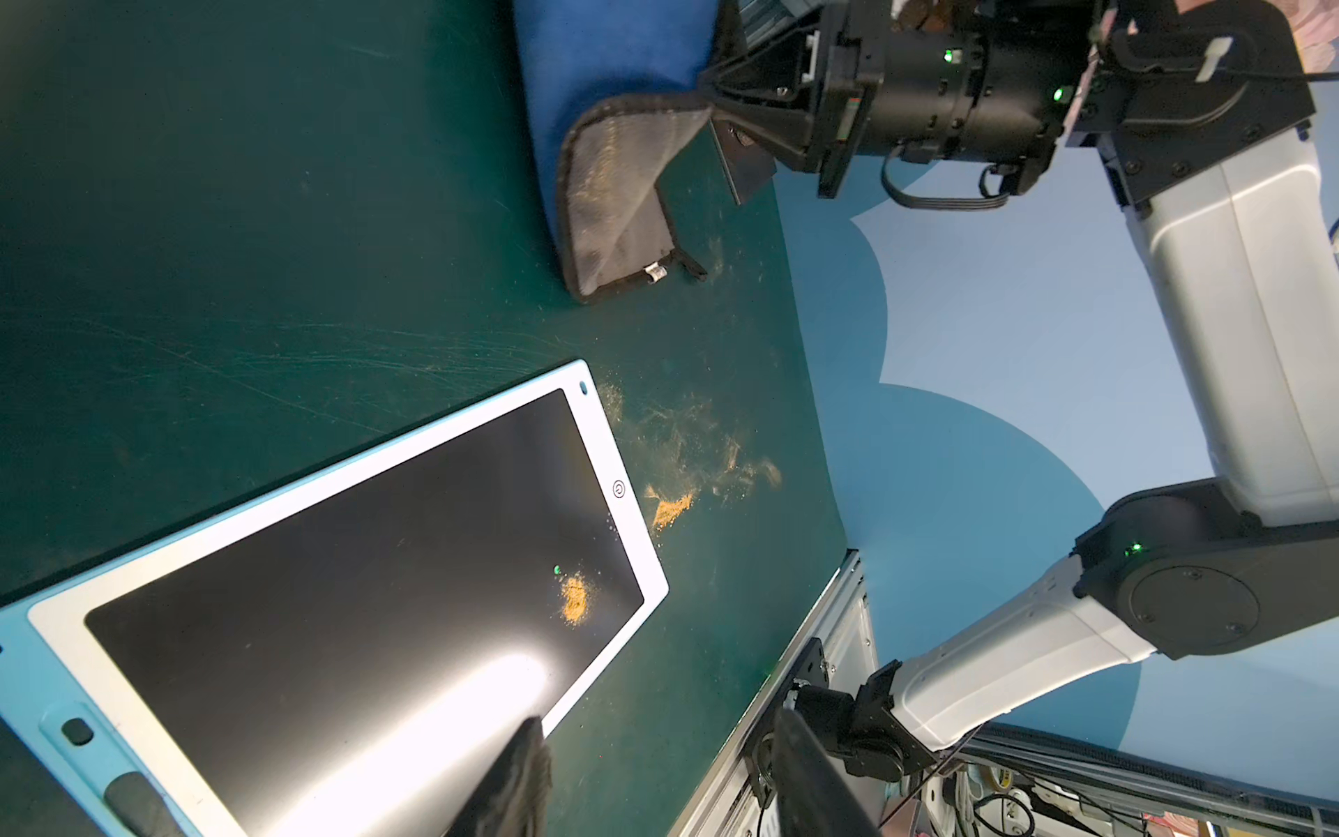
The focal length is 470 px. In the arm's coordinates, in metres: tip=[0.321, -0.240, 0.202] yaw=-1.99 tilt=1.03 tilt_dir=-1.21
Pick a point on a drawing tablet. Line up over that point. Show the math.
Drawing tablet: pixel (363, 580)
Spot straight below the gripper: (348, 614)
Offset right in the image ≈ 0.004 m
Offset up in the image ≈ 0.014 m
Image right, in the arm's axes = (cos(yaw), sin(yaw)) = (cos(-1.99), sin(-1.99)) = (-0.407, -0.913)
Image up, in the arm's axes = (-sin(yaw), cos(yaw)) = (0.913, -0.407)
Move = offset right × image right + offset up × image up = 0.004 × (-0.407, -0.913) + 0.014 × (0.913, -0.407) = (0.011, -0.009) m
New position = tip + move = (0.321, -0.240) + (0.011, -0.009) = (0.332, -0.249) m
Distance to move = √(0.011² + (-0.009)²) = 0.014 m
Lined up already (within 0.02 m)? 0.014 < 0.02, so yes
